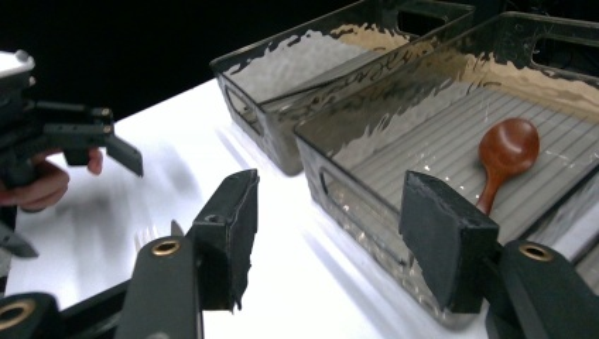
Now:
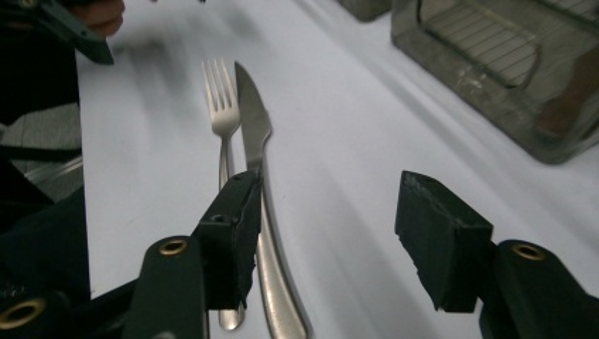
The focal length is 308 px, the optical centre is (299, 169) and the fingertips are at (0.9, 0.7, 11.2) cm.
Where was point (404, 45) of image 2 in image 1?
[321, 203]
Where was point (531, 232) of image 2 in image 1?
out of view
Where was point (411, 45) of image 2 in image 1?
[326, 205]
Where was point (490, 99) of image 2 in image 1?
[393, 267]
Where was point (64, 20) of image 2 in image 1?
out of view
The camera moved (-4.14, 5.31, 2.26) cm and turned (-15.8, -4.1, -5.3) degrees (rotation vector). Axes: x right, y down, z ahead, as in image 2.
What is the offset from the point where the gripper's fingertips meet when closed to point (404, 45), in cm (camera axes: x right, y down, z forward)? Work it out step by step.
Match in image 1: (321, 203)
Lens distortion: small
With the camera's turn undone = (321, 203) rotated by (15.8, 4.1, 5.3) degrees = (344, 120)
Disparity in y = 120 - 45 = 75 px
Pixels from centre = 120 - 169 = -49 px
Depth = (focal length * move down - pixels from centre * move ahead) / disparity = (308 * 5.31 - (-49) * 2.26) / 75 = (1635.48 - (-110.74)) / 75 = 1746.22 / 75 = 23.3 cm
Right of the camera = (x - centre x) * depth / focal length = (404 - 299) * 23.3 / 308 = 7.9 cm
Down from the camera = (y - centre y) * depth / focal length = (45 - 169) * 23.3 / 308 = -9.4 cm
From the fingertips = (right, down, depth) - fingertips = (7.9, -9.4, 23.3) - (0.9, 0.7, 11.2) = (7.0, -10.1, 12.1) cm
If I closed now, would that point be between the fingertips? no
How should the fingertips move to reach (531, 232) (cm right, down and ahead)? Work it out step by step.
Match in image 1: out of view, so can't triangulate
Estimated depth: about 14.9 cm
Right of the camera: about 11.4 cm
Down from the camera: about 3.1 cm
From the fingertips = (right, down, depth) - fingertips = (11.4, 3.1, 14.9) - (0.9, 0.7, 11.2) = (10.5, 2.4, 3.7) cm
If I closed now, would that point be between the fingertips? no
